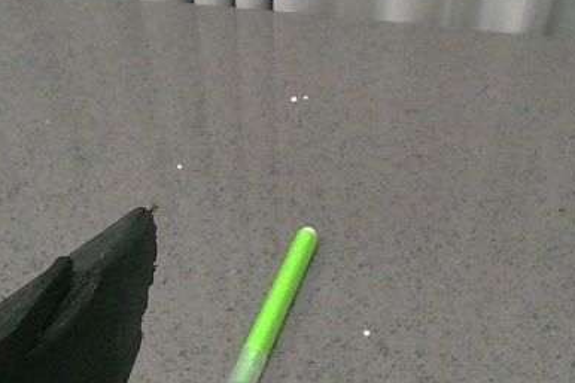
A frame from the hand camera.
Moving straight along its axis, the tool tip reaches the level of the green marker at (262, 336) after 15.1 centimetres.
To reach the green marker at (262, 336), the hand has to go left.
